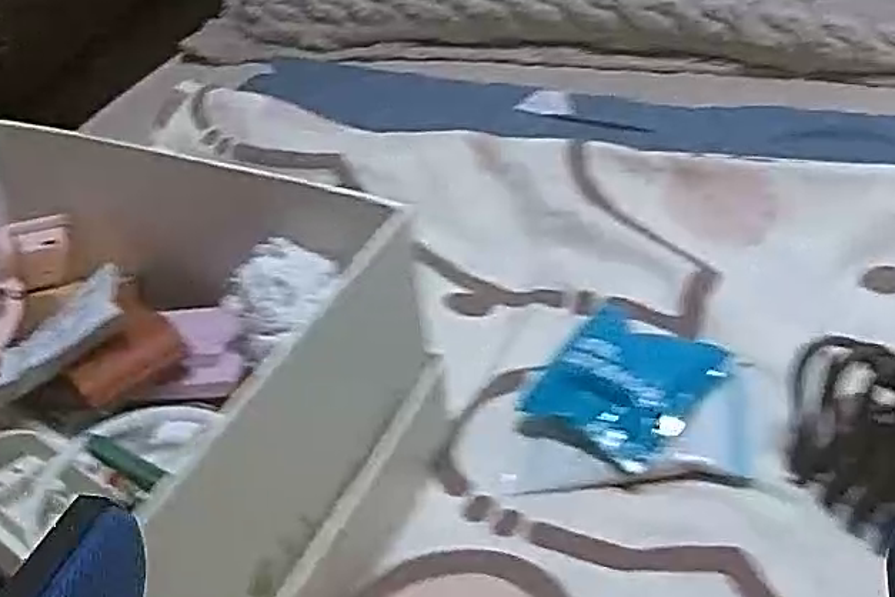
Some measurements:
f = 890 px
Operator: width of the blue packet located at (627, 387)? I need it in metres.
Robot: 0.059 m
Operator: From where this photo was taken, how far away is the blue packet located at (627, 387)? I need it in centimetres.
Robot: 33.8 cm
